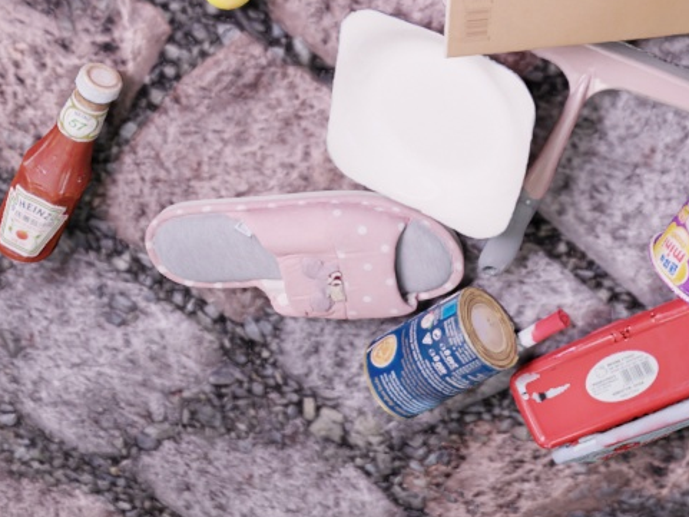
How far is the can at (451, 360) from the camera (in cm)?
109.8
